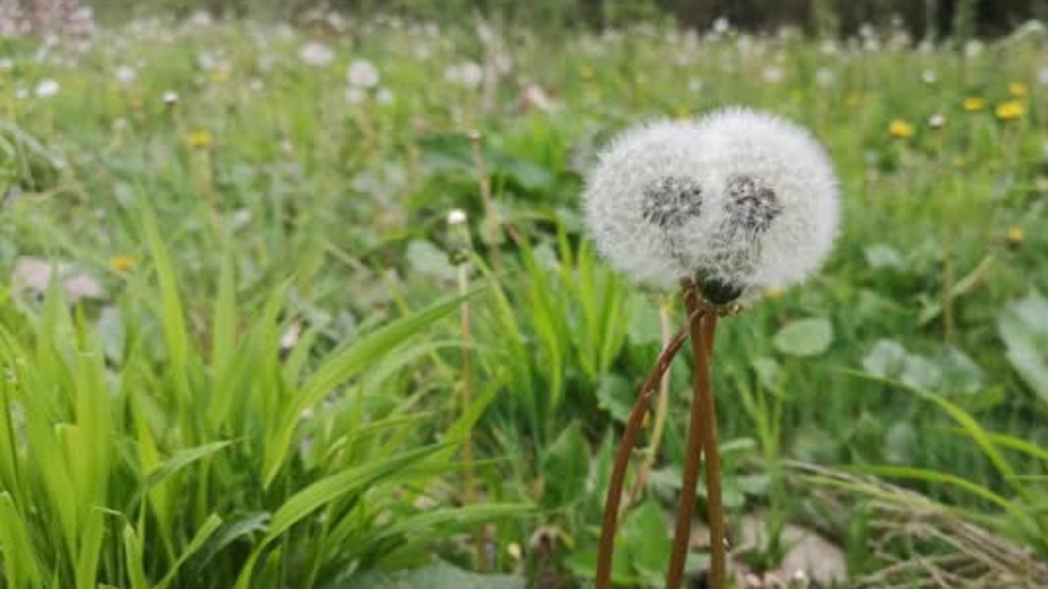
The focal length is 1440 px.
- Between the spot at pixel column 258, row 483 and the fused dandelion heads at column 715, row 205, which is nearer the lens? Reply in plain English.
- Looks like the fused dandelion heads at column 715, row 205.
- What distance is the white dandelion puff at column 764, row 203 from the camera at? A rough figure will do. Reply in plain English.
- It's about 12 inches away.
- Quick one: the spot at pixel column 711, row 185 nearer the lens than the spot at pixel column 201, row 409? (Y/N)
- Y
